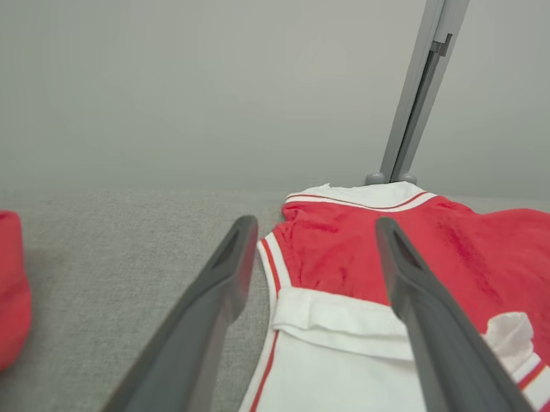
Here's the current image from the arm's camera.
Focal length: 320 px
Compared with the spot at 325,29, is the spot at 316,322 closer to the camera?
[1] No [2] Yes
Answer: 2
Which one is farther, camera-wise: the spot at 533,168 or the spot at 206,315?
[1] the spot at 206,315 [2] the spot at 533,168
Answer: 2
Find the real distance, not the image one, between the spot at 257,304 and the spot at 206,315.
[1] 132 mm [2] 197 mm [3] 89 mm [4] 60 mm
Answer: 1
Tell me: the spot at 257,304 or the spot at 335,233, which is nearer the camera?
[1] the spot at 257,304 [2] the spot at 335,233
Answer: 1
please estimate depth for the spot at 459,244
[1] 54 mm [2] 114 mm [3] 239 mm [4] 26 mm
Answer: 3
